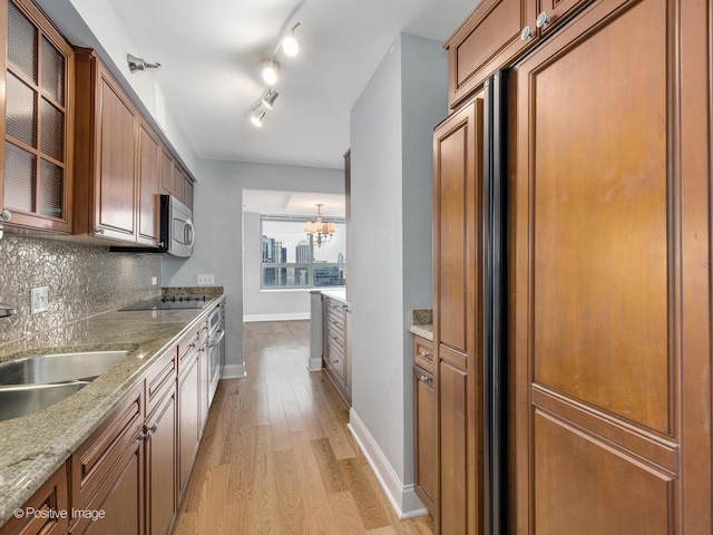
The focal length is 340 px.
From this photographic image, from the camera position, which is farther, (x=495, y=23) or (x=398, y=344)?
(x=398, y=344)

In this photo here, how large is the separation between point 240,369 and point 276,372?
0.42m

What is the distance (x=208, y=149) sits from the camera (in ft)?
11.8

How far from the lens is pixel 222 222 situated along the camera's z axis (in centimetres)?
390

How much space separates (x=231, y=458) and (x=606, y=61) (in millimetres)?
2664

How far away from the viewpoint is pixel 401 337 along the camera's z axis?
1791 mm

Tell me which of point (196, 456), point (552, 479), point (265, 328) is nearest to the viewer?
point (552, 479)

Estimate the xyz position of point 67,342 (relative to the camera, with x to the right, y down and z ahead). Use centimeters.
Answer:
(-124, 32, 147)

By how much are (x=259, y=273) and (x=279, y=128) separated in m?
5.17

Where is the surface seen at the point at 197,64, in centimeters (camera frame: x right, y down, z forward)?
(-96, -123, 207)

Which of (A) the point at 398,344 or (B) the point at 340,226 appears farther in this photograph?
(B) the point at 340,226

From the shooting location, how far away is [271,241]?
8.02 meters

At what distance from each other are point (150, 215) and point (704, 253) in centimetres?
277

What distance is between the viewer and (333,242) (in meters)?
8.49

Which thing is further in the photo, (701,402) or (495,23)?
(495,23)

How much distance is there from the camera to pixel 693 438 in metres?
0.59

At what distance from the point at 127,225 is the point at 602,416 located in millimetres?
2281

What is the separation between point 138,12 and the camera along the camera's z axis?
64.3 inches

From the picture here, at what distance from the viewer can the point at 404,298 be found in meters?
1.79

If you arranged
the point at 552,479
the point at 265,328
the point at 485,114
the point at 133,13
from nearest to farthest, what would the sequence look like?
the point at 552,479 < the point at 485,114 < the point at 133,13 < the point at 265,328

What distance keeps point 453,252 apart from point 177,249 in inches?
98.9

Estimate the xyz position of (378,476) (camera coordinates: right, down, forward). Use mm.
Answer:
(130, 1246, 2045)

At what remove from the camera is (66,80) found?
1445 mm
